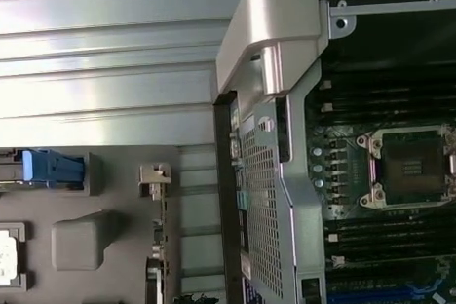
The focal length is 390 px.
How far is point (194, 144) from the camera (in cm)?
37.0
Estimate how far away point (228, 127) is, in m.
0.351
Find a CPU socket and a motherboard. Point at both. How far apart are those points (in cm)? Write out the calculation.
CPU socket: pixel (413, 160), depth ≈ 35.2 cm
Motherboard: pixel (396, 139), depth ≈ 35.1 cm
Gap in the image plane ≈ 2.5 cm
Depth gap = 35.2 - 35.1 = 0.1 cm
Straight-line distance = √(gap in the image plane² + depth gap²) = √(2.5² + 0.1²) = 2.5 cm
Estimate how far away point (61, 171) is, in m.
0.262
